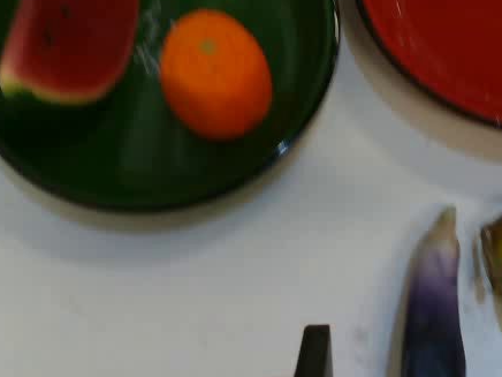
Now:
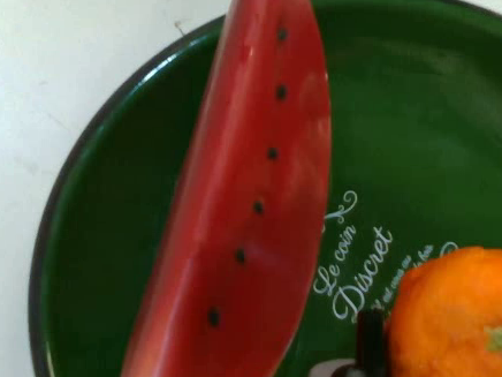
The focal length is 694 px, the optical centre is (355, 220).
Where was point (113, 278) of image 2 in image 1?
hidden
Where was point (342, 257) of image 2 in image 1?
[151, 40]
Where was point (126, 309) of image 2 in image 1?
hidden
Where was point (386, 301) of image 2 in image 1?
hidden
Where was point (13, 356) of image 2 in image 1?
out of view
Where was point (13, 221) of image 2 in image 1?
out of view
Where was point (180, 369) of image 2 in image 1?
[29, 58]
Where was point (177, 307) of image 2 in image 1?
[24, 27]
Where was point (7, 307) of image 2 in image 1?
out of view
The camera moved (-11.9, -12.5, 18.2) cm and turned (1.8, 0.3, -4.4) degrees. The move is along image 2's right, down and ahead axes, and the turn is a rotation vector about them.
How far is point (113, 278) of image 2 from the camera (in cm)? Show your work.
Match in image 1: hidden, so can't triangulate
Depth ≈ 25.8 cm
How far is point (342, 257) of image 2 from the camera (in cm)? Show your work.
Match in image 1: (151, 40)
Lens distortion: small
Without the rotation = (151, 40) rotated by (-1.8, -0.3, 4.4) degrees = (162, 48)
Parallax in y = 48 - 257 = -209 px
Pixels from centre = 48 - 220 = -172 px
Depth = (focal length * move down - pixels from centre * move ahead) / parallax = (694 * (-12.5) - (-172) * 18.2) / (-209) = (-8675 - (-3130.4)) / (-209) = -5544.6 / (-209) = 26.5 cm
